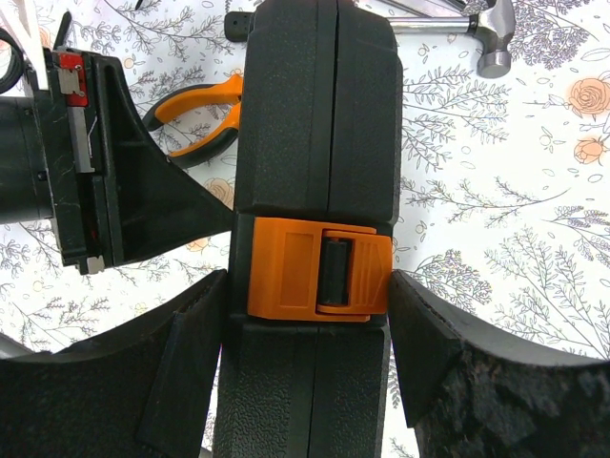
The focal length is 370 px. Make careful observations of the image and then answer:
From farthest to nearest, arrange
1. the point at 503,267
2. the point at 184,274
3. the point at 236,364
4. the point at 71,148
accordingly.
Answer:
the point at 184,274, the point at 503,267, the point at 71,148, the point at 236,364

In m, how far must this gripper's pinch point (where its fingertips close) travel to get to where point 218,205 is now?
0.103

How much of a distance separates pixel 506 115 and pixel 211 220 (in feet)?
0.728

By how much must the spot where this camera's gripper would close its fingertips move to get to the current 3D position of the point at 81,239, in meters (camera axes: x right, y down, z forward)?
(-0.101, -0.016, 0.016)

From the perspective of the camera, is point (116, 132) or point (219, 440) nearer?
point (219, 440)

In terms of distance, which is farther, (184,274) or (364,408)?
(184,274)

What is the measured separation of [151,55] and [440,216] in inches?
10.53

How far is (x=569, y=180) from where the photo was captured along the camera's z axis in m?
0.261

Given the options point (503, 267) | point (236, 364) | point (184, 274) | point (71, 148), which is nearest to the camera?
point (236, 364)

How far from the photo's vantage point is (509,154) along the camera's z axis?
10.53 inches

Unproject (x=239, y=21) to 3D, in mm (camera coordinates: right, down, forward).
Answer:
(-53, -162, 284)

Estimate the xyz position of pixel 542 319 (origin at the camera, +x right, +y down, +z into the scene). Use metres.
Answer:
(0.164, 0.060, 0.258)

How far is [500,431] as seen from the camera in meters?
0.063

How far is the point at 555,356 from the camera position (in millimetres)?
66

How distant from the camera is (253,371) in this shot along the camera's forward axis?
126mm

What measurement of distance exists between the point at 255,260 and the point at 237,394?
45 millimetres

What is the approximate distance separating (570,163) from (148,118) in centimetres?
31.5

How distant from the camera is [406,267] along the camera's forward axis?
0.272 meters

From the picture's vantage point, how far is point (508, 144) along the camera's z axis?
26.8 centimetres

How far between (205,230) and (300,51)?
12.6cm

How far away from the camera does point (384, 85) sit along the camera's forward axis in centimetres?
14.5

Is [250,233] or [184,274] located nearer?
[250,233]

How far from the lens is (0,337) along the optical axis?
1.026 ft

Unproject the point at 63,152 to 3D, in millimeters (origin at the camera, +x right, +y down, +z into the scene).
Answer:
(-100, -33, 151)

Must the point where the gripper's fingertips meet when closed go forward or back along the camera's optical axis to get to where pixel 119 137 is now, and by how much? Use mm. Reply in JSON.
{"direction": "forward", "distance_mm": 20}

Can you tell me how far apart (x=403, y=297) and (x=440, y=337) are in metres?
0.035

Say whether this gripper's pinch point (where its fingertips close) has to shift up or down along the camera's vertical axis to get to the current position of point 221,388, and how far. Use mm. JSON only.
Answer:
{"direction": "down", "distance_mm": 36}
